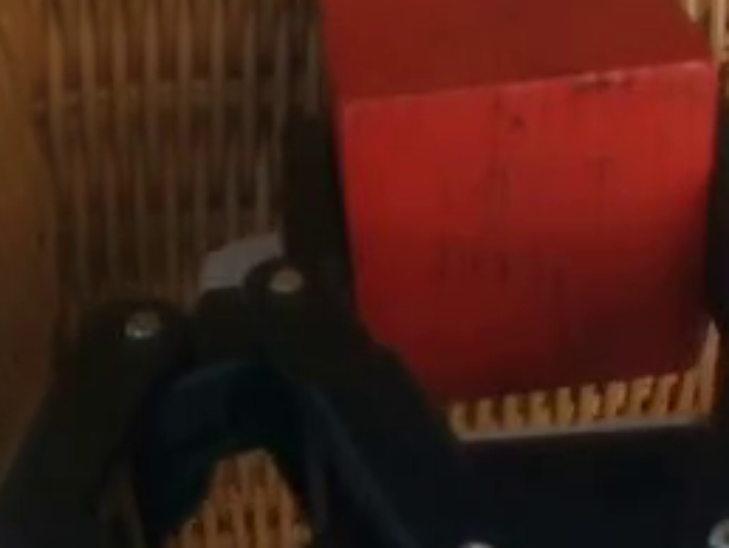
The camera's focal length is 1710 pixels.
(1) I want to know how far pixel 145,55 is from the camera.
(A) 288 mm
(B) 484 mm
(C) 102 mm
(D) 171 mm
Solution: (A)
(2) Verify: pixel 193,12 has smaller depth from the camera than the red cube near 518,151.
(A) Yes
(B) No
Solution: (B)
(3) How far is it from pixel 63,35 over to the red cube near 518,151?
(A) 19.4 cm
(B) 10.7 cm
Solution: (B)
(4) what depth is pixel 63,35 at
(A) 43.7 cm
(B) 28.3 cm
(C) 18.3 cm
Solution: (B)
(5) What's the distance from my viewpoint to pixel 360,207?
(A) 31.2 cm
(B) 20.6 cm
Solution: (B)
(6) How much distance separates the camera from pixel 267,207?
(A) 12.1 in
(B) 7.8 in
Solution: (A)
